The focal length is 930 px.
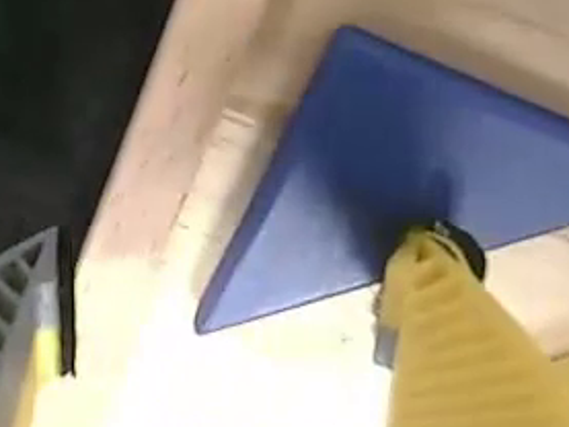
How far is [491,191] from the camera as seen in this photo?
0.412ft

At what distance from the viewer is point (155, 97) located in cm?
11.3

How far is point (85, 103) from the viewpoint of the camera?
0.377ft

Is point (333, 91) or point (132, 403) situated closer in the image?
point (333, 91)

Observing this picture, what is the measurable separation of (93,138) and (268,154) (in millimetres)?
23

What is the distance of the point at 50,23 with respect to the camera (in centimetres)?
10.9

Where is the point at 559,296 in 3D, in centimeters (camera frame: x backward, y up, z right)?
(-13.7, -1.1, 3.6)

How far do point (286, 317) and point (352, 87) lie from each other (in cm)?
3.7

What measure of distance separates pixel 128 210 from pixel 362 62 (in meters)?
0.035

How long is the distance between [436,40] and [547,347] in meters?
0.050

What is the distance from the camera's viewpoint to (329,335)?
0.454ft

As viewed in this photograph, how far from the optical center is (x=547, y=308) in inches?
5.42

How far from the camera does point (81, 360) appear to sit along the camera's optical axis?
134mm

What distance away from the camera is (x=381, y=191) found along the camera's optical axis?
12.4 cm

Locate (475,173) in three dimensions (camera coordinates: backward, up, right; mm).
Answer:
(-124, 5, 24)

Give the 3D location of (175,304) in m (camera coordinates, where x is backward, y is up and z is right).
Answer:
(-0.134, -0.013, -0.015)

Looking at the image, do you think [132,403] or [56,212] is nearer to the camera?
[56,212]

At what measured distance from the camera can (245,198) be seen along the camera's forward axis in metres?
0.127
